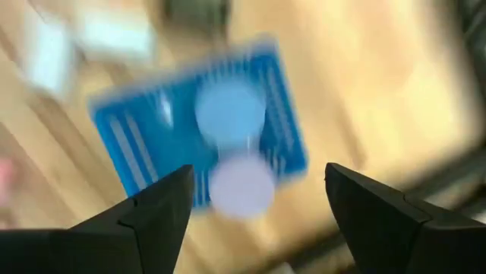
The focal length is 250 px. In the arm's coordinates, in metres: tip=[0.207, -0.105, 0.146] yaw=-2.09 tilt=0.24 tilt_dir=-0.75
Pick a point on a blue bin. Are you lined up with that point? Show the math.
Blue bin: at (281, 114)
Spot straight below the gripper: (252, 152)
Error right in the image ≈ 0.029 m
Error up in the image ≈ 0.024 m
Image right, in the arm's axes = (cos(yaw), sin(yaw)) = (cos(-2.09), sin(-2.09)) = (-0.496, -0.868)
Image up, in the arm's axes = (-sin(yaw), cos(yaw)) = (0.868, -0.496)
Move = error right · image right + error up · image up = 0.029 · (-0.496, -0.868) + 0.024 · (0.868, -0.496) = (0.006, -0.037) m
New position = tip + move = (0.207, -0.105) + (0.006, -0.037) = (0.213, -0.142) m
Distance to move = √(0.006² + (-0.037)²) = 0.037 m
Lined up (within 0.02 m)? 0.037 ≥ 0.02, so no
